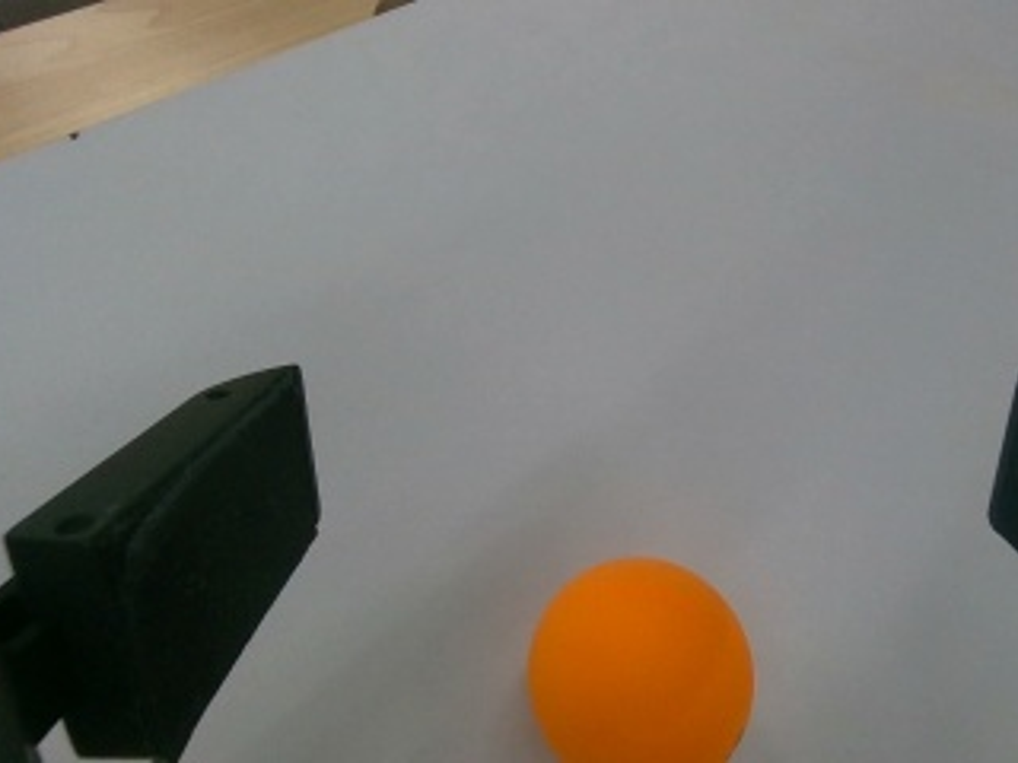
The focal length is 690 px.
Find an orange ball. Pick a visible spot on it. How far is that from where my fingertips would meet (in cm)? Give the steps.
Where the fingertips would meet: at (640, 394), depth ≈ 11.2 cm
Orange ball: at (637, 659), depth ≈ 11.0 cm
Forward = object depth - fingertip depth = 11.0 - 11.2 = -0.2 cm
Right of the fingertips ≈ 0.0 cm
Down from the fingertips ≈ 4.3 cm
Straight-line distance = √(forward² + right² + down²) = √((-0.2)² + 0.0² + 4.3²) = 4.3 cm
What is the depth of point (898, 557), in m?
0.163
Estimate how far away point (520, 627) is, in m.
0.146
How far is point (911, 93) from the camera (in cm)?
26.7
